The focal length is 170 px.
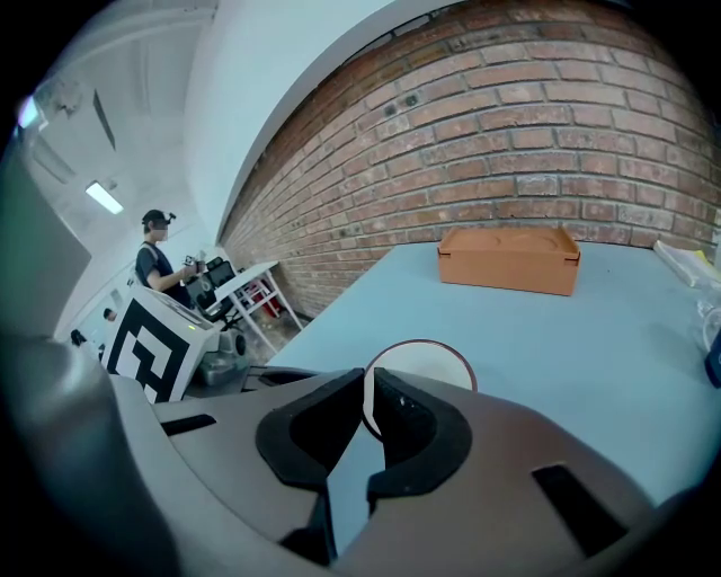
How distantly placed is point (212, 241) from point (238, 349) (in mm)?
4300

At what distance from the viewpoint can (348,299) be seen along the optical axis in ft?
1.340

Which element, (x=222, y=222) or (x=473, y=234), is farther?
(x=222, y=222)

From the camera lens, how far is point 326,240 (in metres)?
0.858

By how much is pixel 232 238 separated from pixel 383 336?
109.60 inches

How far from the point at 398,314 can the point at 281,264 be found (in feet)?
4.575

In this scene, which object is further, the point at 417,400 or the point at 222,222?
the point at 222,222

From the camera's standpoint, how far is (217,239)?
2544 mm

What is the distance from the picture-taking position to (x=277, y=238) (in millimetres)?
1174

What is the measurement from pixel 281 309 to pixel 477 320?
2402mm

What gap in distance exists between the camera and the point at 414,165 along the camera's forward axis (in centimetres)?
43.1

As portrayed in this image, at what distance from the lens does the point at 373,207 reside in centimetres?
59.5

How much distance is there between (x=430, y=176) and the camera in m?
0.424

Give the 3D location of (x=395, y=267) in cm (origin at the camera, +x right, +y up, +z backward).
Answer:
(7.9, 5.5, -46.9)

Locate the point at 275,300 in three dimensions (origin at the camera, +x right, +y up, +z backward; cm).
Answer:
(-125.2, -17.6, -213.5)

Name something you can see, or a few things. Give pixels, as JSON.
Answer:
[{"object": "cup", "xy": [419, 357]}]

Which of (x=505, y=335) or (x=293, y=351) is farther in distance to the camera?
(x=293, y=351)

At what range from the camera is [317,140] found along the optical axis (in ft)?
1.769
